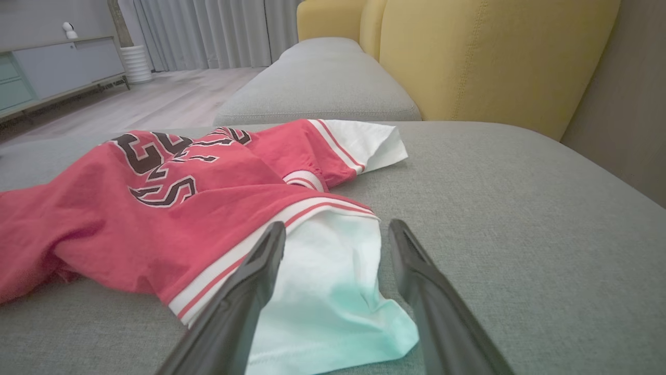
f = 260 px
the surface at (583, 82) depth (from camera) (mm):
522
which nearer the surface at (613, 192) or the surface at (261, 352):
surface at (261, 352)
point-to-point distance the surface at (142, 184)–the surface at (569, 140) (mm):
830
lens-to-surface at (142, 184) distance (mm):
224
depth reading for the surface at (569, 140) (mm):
591
